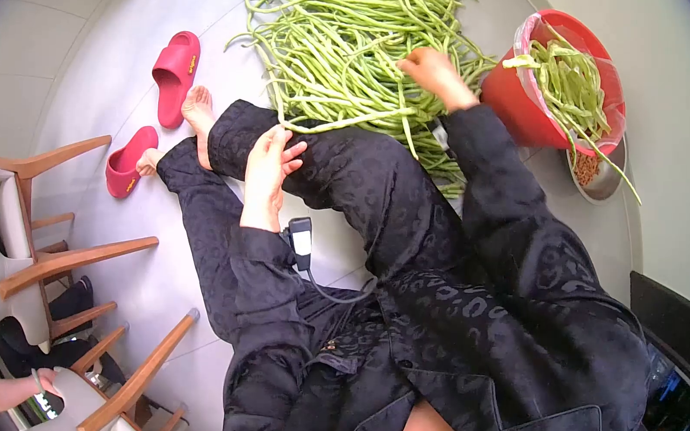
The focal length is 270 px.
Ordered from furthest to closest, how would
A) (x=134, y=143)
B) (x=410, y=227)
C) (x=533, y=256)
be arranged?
(x=134, y=143) → (x=410, y=227) → (x=533, y=256)

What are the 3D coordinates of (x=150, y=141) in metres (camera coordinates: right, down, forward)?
(-0.547, -0.206, 0.579)

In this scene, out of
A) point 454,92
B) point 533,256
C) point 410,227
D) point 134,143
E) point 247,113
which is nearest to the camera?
point 533,256

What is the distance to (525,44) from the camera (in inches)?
9.38

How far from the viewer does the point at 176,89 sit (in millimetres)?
514

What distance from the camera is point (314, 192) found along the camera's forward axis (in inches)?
16.39

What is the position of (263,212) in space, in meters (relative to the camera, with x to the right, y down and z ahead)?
(-0.102, -0.004, 0.321)

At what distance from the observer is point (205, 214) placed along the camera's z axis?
1.654 ft

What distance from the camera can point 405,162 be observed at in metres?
0.361

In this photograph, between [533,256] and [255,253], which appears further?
[255,253]

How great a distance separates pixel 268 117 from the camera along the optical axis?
0.521 meters

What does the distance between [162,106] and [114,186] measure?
0.315 meters

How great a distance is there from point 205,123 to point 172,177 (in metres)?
0.150

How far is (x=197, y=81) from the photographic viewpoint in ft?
1.806

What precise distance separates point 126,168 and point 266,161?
60.6 cm

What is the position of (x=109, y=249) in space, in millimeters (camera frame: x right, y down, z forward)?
(-634, 94, 497)

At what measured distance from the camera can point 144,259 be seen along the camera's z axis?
65.8cm

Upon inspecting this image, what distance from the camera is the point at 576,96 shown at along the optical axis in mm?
266

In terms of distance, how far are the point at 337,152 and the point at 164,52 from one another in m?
0.588

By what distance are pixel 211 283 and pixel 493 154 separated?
505mm

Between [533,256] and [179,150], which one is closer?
[533,256]

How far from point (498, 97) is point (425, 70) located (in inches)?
7.56
